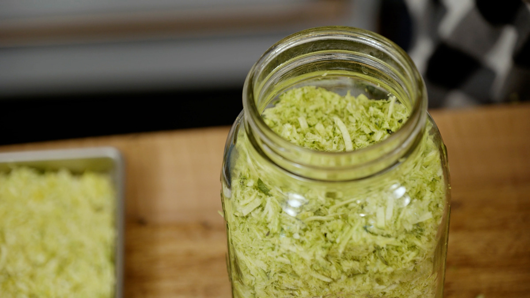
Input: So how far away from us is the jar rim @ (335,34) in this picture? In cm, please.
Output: Around 36 cm
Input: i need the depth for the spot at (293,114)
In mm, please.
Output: Around 374 mm
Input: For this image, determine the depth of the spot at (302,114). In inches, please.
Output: Around 15 in
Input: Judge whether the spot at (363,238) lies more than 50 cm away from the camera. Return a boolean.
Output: False
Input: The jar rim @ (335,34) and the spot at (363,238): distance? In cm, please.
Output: Around 10 cm
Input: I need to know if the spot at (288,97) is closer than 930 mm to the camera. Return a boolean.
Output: True
